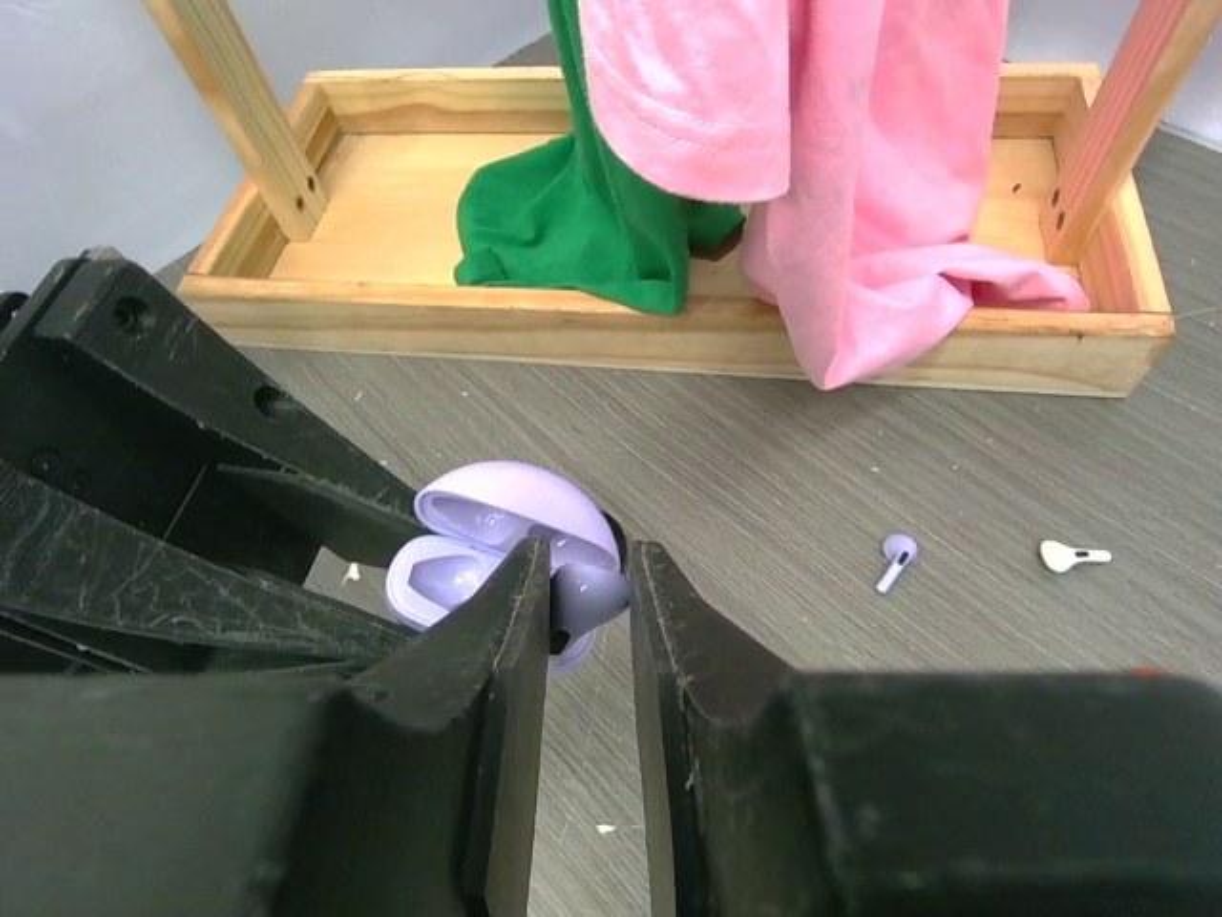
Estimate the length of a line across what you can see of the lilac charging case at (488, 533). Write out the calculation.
Real size ≈ 4.7 cm
Edges: (391, 564), (592, 502)
Size in the image = √((592 - 391)² + (564 - 502)²) = 210 px
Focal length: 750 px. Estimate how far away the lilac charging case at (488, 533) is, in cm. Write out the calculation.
Depth = focal length · real size / size in the image = 750 · 4.7 / 210 = 16.8 cm
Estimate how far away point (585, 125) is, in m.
0.39
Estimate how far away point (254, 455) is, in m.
0.17
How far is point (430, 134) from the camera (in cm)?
59.5
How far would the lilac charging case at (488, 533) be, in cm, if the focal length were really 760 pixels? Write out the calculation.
Depth = focal length · real size / size in the image = 760 · 4.7 / 210 = 17.0 cm
